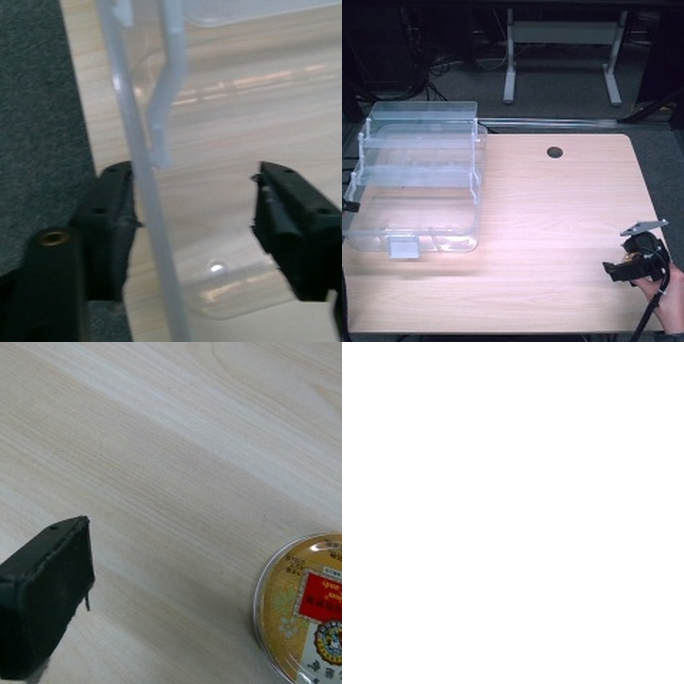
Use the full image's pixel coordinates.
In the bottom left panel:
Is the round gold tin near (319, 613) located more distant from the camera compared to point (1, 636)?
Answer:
yes
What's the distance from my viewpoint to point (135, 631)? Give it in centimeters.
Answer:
About 14.7 centimeters.
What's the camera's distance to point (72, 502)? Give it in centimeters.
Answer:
Around 16.4 centimeters.
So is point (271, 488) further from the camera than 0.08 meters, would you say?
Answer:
yes
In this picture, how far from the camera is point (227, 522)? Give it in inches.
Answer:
6.2 inches, roughly.
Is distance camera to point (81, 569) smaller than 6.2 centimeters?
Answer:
no
